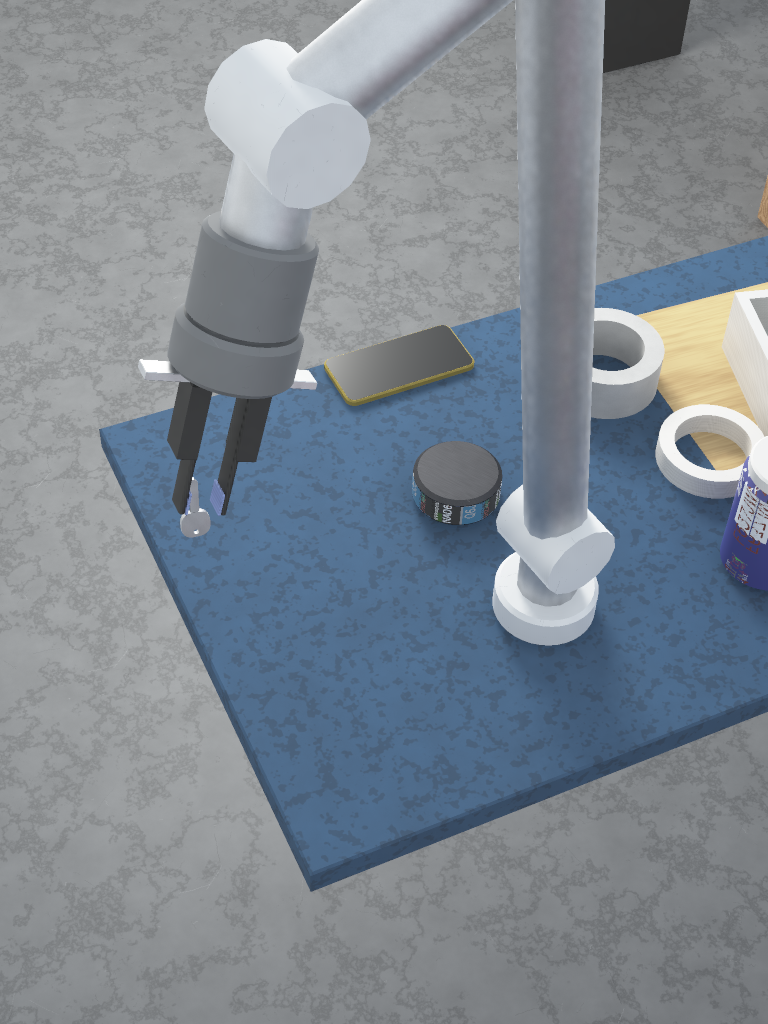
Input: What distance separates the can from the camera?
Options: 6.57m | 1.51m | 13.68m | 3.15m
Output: 1.51m
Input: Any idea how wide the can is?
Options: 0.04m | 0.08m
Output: 0.08m
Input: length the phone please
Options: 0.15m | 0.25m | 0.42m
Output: 0.15m
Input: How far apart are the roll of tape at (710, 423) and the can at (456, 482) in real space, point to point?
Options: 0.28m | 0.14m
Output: 0.28m
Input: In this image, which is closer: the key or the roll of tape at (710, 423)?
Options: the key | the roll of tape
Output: the key
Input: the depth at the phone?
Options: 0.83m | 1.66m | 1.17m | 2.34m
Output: 1.66m
